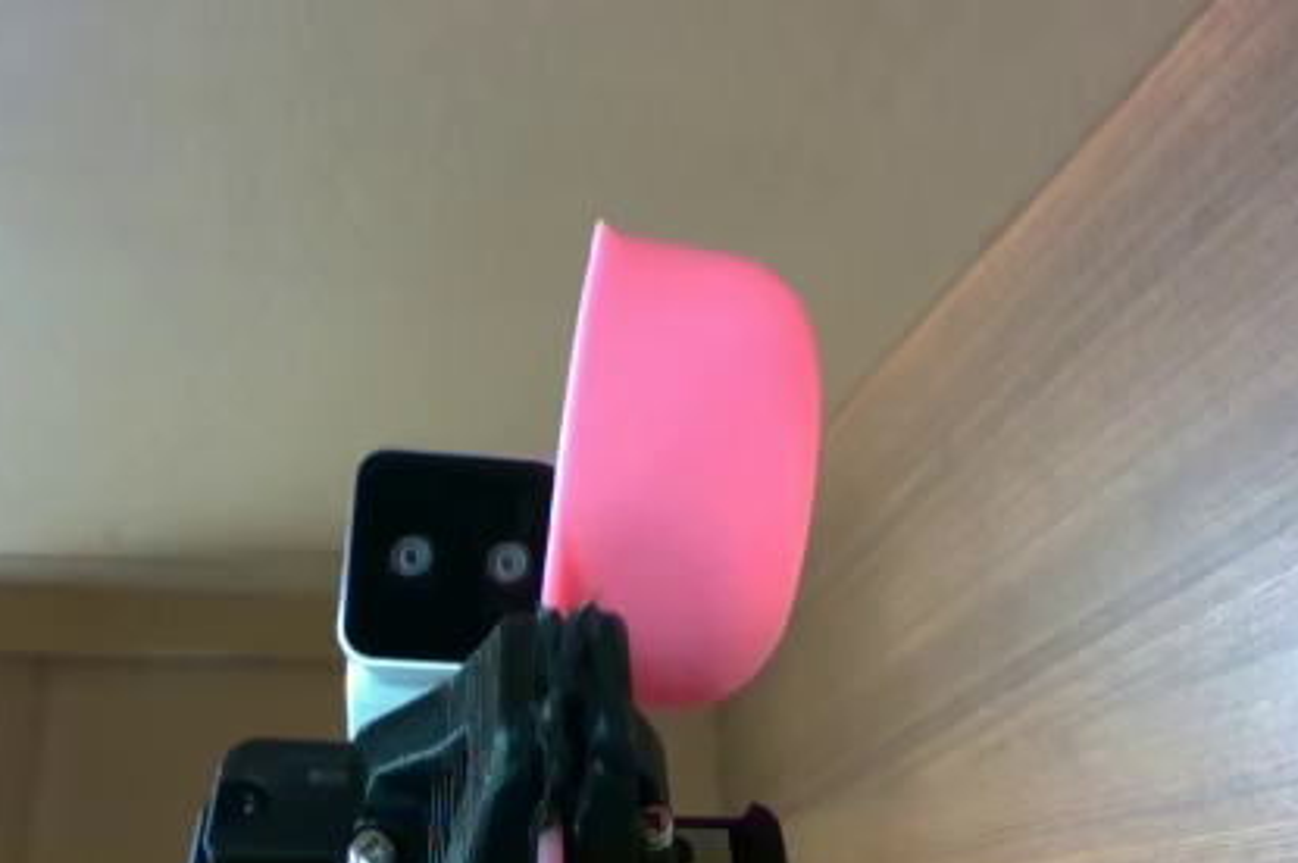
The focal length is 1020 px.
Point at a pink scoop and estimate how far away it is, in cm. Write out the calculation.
Pixel: (692, 392)
Endpoints: (651, 703), (718, 254)
Apparent size = sqrt((718 - 651)^2 + (703 - 254)^2) = 454 px
True size ≈ 6.3 cm
Depth = focal length * true size / apparent size = 1020 * 6.3 / 454 = 14.2 cm
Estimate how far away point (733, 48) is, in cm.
45.2
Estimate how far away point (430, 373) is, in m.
0.66
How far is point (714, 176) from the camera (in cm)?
52.3
